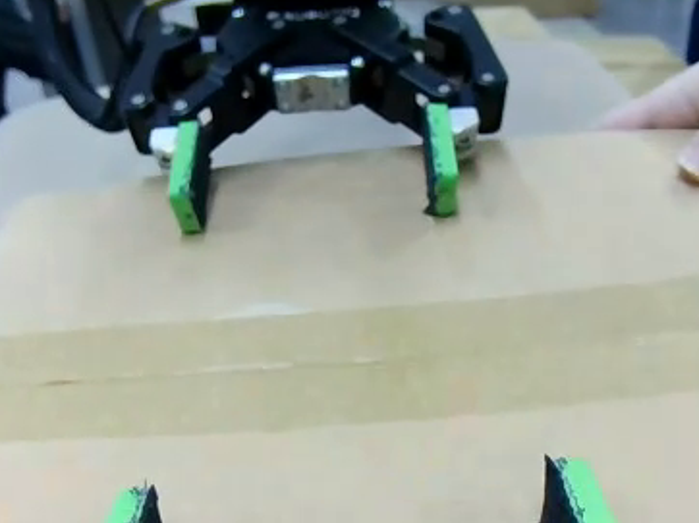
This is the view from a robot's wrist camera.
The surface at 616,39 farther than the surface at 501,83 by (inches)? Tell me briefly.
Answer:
It's 73.9 inches farther away.
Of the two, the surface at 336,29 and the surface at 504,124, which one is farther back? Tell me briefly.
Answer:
The surface at 504,124 is further away.
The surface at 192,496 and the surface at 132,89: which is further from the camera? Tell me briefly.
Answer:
The surface at 132,89 lies farther out.
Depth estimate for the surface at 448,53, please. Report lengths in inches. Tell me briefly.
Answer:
It's about 11.1 inches away.
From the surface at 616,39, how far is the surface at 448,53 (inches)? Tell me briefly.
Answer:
Straight line: 84.0 inches.
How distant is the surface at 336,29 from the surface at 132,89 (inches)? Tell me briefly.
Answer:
The distance is about 3.3 inches.
